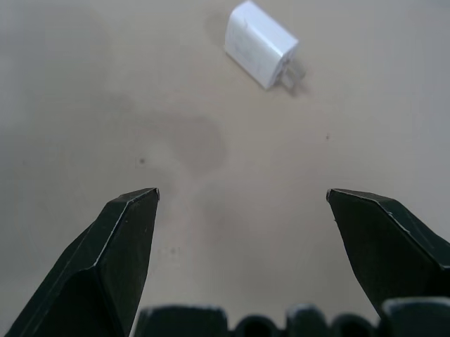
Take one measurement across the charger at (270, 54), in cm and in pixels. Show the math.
Physical size ≈ 7.1 cm
Endpoints: (229, 17), (298, 80)
Apparent size = √((298 - 229)² + (80 - 17)²) = 93 px
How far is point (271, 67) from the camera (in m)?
0.191
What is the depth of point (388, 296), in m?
0.070
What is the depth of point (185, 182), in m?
0.176
